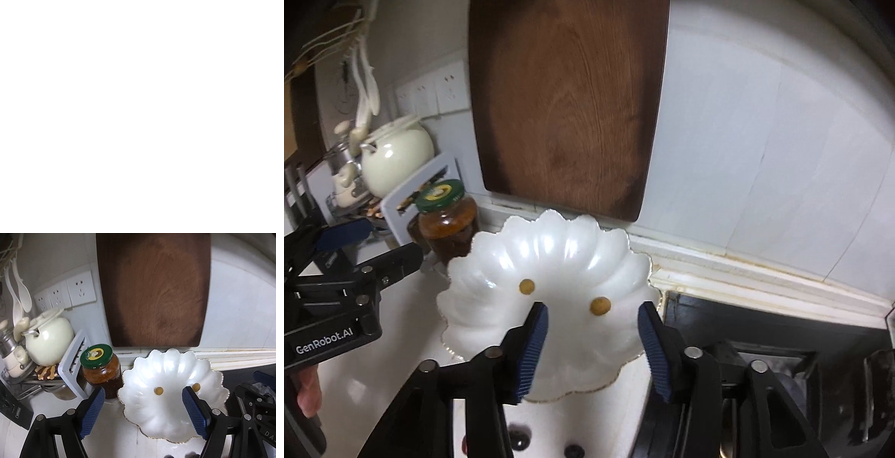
[request] does the spot at column 210, row 297 sit closer to the lens than the spot at column 100, row 452 does
Yes or no?
[reply] No.
[request] How far back from the lens is the green-lidded jar near column 101, row 371?
[reply] 26.1 centimeters.
[request] Along the viewing direction, how far away is the white scalloped plate near column 164, row 414?
[reply] 26.6 centimeters.
[request] If you measured from the camera, how much farther would the spot at column 165, row 315 be than the dark wooden cutting board near column 155, row 287?
[reply] 3.9 centimeters.
[request] For the log: distance between the white scalloped plate near column 164, row 414 and the dark wooden cutting board near column 155, row 287?
[reply] 31.4 centimeters.
[request] Need depth of the cream teapot near column 49, row 340 from the camera.
[reply] 23.6 centimeters.
